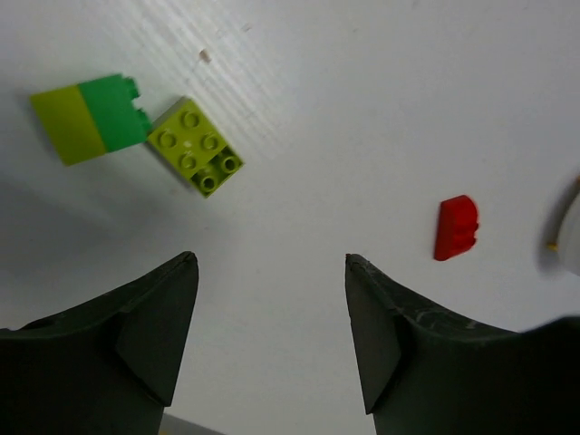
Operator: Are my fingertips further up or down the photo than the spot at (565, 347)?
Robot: Up
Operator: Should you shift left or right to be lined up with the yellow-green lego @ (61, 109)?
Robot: Left
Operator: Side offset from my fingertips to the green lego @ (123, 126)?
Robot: 6.9 cm to the left
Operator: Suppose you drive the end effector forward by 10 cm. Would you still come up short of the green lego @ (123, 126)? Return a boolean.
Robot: False
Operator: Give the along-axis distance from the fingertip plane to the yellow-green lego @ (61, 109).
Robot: About 5.1 cm
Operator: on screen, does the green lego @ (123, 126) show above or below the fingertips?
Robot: Above
